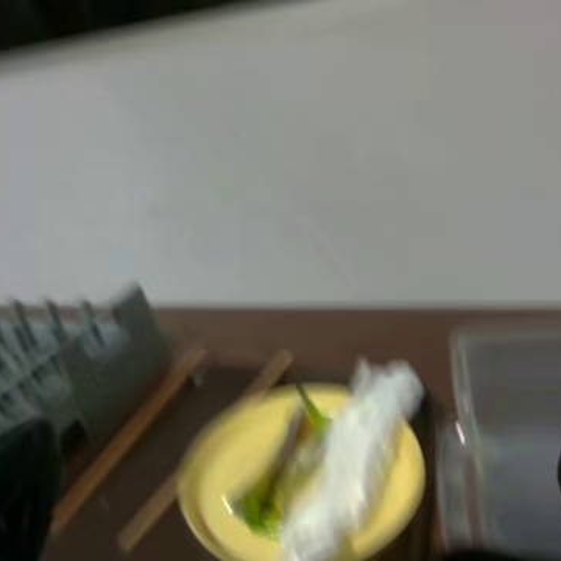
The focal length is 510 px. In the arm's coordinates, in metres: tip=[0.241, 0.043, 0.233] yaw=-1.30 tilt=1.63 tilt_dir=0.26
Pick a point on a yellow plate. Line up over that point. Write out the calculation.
Yellow plate: pixel (237, 443)
Where the gripper would land: below the picture
Error right in the picture ≈ -0.099 m
Error up in the picture ≈ 0.278 m
Picture right, in the arm's axes = (cos(yaw), sin(yaw)) = (cos(-1.30), sin(-1.30)) = (0.267, -0.964)
Picture up, in the arm's axes = (-sin(yaw), cos(yaw)) = (0.964, 0.267)
Move = error right × picture right + error up × picture up = -0.099 × (0.267, -0.964) + 0.278 × (0.964, 0.267) = (0.242, 0.170) m
Target = tip + move = (0.241, 0.043) + (0.242, 0.170) = (0.483, 0.213) m
Distance to move = √(0.242² + 0.170²) = 0.296 m
Lined up to begin with (within 0.02 m)? 0.296 ≥ 0.02, so no
